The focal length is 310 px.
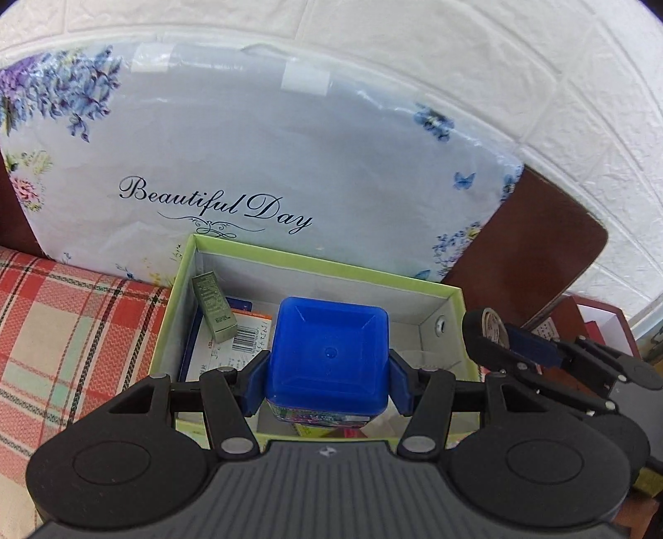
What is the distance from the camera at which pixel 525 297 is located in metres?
0.35

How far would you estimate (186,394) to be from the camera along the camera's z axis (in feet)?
0.28

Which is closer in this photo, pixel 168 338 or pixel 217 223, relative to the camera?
pixel 168 338

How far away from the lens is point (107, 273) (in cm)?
30.1

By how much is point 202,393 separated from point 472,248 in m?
0.28

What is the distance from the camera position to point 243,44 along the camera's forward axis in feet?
0.50

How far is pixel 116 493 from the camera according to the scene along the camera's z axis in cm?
3.8

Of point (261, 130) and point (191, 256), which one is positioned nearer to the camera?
point (261, 130)

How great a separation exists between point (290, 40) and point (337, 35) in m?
0.03

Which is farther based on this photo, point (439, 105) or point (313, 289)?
point (313, 289)

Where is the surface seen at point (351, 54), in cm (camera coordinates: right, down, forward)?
(1.6, -15.0, 16.4)

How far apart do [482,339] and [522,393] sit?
10.7 centimetres

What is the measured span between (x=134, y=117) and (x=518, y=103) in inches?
11.39

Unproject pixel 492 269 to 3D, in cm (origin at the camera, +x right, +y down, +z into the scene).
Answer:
(18.1, -1.2, 30.3)

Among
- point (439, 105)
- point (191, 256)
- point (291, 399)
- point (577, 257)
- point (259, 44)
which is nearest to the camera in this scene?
point (291, 399)

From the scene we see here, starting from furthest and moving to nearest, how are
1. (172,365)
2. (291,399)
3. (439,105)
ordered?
(172,365)
(439,105)
(291,399)

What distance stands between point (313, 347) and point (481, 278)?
258 millimetres

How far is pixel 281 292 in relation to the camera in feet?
1.03

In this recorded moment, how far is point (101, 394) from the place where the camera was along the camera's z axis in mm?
219

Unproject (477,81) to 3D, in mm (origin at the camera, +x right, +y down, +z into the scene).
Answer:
(110, -146, 171)

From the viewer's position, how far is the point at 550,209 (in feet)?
0.77

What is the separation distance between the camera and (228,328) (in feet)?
0.81

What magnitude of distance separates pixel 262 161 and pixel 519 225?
0.24 metres
